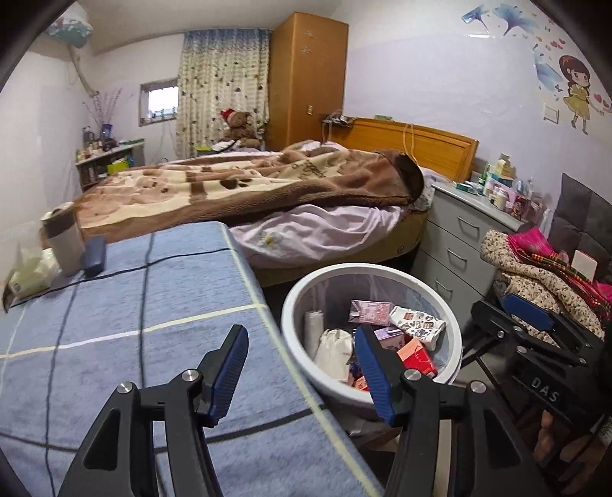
Q1. From where the camera sits, does the surface at 355,130 lie nearer than the surface at 266,384?
1: Yes
2: No
A1. 2: No

Q2. How much farther into the scene does the surface at 359,113 lie than the surface at 243,249?
1: 0.67 m
2: 1.10 m
3: 0.40 m
A2. 2: 1.10 m

Q3. Camera-to-surface at 116,185 range?
1: 2.89 m
2: 4.99 m
3: 0.97 m
4: 1.68 m
A3. 3: 0.97 m

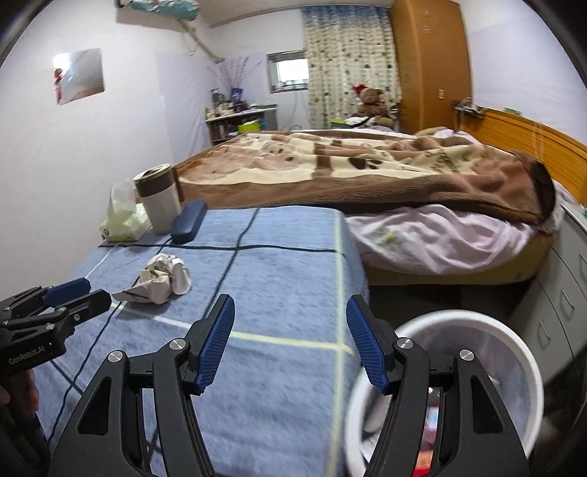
Q4. From where the camera sits, does the surface at 290,371 lie nearer than the surface at 214,133?
1: Yes
2: No
A4. 1: Yes

Q5. How much farther into the scene does the surface at 126,308 lie than the surface at 325,374?
1: 0.14 m
2: 0.08 m
3: 0.05 m
A5. 2: 0.08 m

Q6. Camera-to-surface at 102,253 range?
1: 0.85 m
2: 0.19 m
3: 0.40 m
A6. 3: 0.40 m

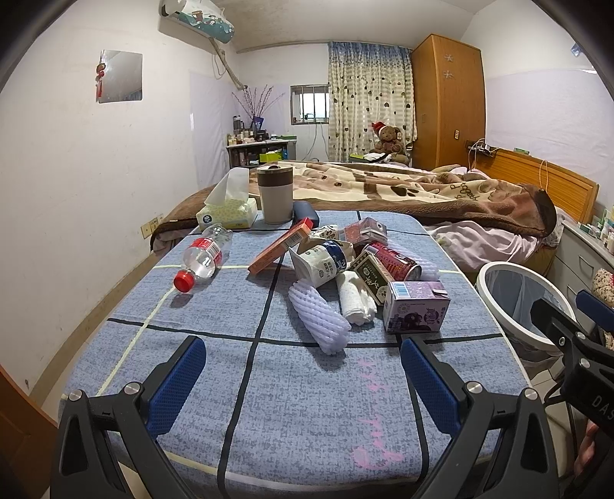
Q7. From where the camera sits, does the surface at 171,301 lie nearer than the surface at 346,154?
1: Yes
2: No
A7. 1: Yes

Q8. Camera-to-surface at 407,172 range?
1: 1.50 m
2: 0.34 m
3: 0.71 m
4: 0.16 m
A8. 1: 1.50 m

